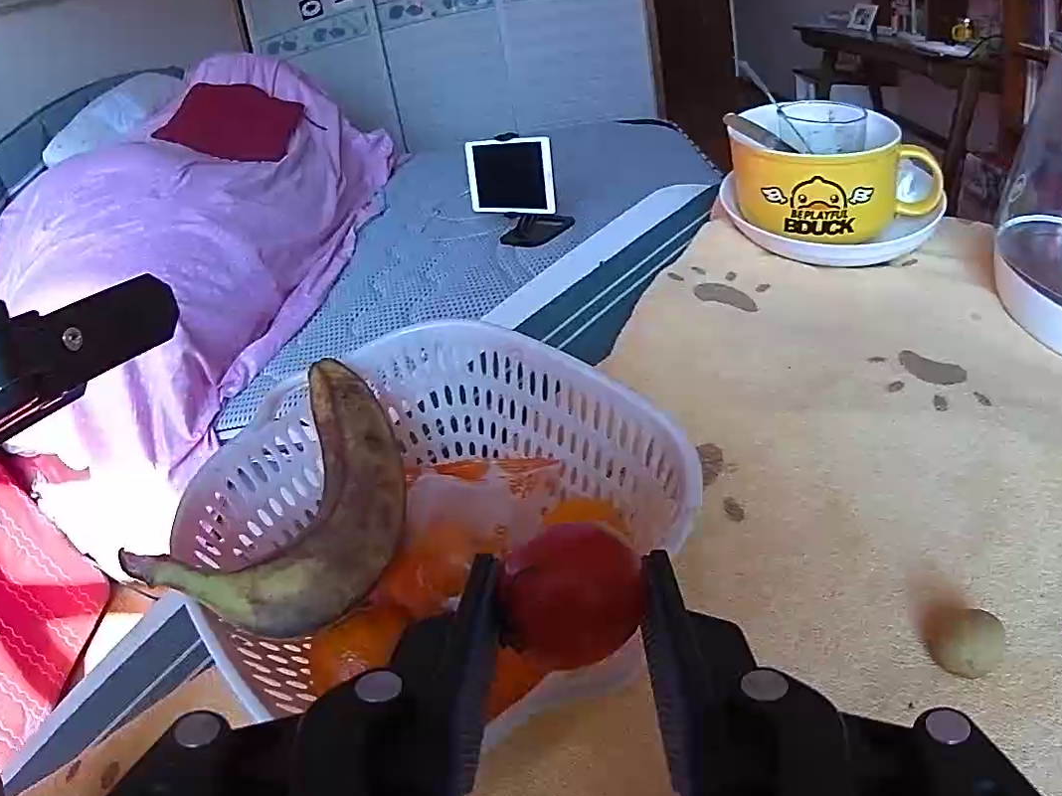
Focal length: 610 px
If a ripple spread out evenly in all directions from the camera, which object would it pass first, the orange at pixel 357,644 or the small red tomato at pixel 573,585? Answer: the small red tomato
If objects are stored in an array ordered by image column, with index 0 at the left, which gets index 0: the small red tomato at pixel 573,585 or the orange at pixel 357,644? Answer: the orange
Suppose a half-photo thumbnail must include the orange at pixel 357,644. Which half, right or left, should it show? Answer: left
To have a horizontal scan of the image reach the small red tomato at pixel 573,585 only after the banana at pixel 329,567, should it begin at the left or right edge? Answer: left
